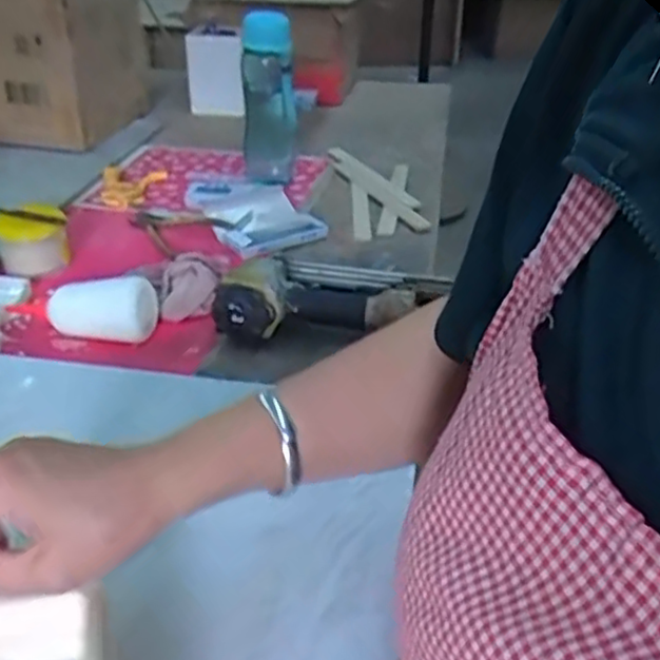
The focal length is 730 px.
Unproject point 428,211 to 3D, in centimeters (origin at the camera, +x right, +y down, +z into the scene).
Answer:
(13.9, -16.7, 104.1)

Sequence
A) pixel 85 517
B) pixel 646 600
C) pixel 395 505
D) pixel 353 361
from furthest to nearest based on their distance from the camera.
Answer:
pixel 395 505, pixel 353 361, pixel 85 517, pixel 646 600

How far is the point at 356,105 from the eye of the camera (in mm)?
1541

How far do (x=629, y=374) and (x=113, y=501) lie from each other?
26.0 cm

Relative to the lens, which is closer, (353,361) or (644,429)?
(644,429)

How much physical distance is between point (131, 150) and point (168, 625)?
3.297ft

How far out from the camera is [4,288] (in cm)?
84.7

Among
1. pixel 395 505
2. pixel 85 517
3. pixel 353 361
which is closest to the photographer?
pixel 85 517

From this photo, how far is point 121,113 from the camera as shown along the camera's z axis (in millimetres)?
1354

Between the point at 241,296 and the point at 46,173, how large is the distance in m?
0.60

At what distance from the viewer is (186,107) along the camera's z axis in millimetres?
1460

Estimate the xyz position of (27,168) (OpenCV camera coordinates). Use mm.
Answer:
(-460, -246, 1119)

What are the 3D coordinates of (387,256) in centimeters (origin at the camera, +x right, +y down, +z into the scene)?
(7.1, -9.1, 91.0)

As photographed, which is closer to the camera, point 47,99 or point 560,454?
point 560,454

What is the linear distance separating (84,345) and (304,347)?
8.89 inches

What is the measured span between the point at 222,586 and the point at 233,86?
122.0 cm

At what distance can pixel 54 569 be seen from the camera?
13.71 inches

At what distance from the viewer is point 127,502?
364 millimetres

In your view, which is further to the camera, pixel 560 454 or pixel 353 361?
pixel 353 361

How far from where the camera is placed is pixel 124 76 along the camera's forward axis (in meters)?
1.36

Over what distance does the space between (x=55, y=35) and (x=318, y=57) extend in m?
0.54

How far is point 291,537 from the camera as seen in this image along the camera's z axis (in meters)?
0.50

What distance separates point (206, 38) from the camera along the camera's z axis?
1450 mm
